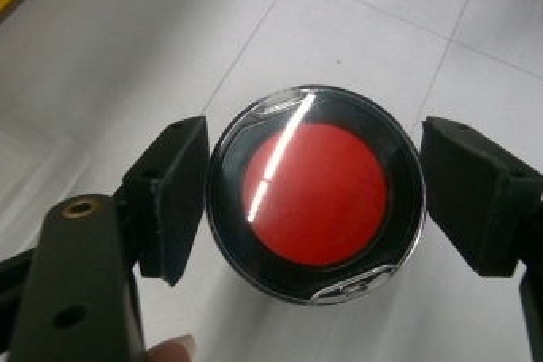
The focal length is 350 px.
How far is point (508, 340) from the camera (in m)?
0.137
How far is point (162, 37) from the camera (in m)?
0.175
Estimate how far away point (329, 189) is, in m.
0.089
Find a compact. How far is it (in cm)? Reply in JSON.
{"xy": [316, 191], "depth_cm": 8.9}
